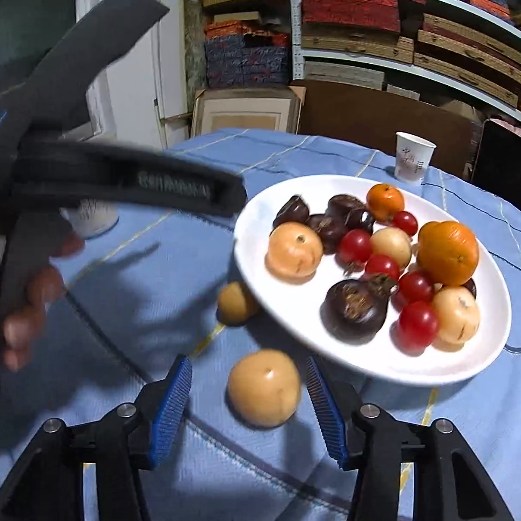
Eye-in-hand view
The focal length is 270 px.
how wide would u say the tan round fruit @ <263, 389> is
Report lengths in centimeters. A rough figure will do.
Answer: The true width of the tan round fruit @ <263, 389> is 4 centimeters.
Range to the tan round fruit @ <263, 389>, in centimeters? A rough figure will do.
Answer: In camera coordinates, the tan round fruit @ <263, 389> has a depth of 12 centimeters.
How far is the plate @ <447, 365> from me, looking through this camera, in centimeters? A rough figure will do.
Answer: In this image, the depth of the plate @ <447, 365> is roughly 13 centimeters.
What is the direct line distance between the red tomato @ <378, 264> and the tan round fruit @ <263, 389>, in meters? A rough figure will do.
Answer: The real-world distance between the red tomato @ <378, 264> and the tan round fruit @ <263, 389> is approximately 0.12 meters.
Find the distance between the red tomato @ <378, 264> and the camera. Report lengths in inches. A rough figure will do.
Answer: The red tomato @ <378, 264> sits 7 inches from the camera.
